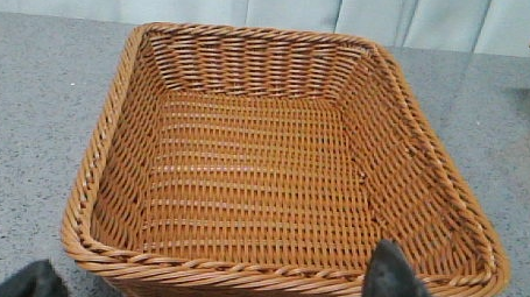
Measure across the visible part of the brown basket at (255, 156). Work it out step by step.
Actual size ≈ 24.4 cm
Edges: (81, 167), (459, 175)
Apparent size = sqrt((459 - 81)^2 + (175 - 167)^2) = 378 px
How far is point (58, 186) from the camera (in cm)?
43.8
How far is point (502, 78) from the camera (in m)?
0.70
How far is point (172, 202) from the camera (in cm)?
41.8
